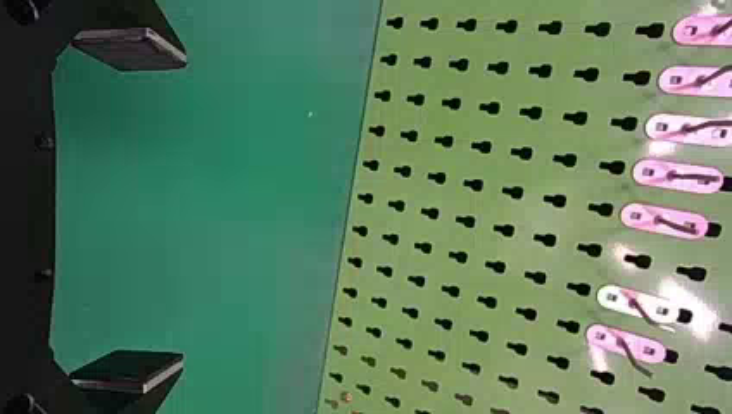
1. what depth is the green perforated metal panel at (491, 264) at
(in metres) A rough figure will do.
Roughly 0.53 m.
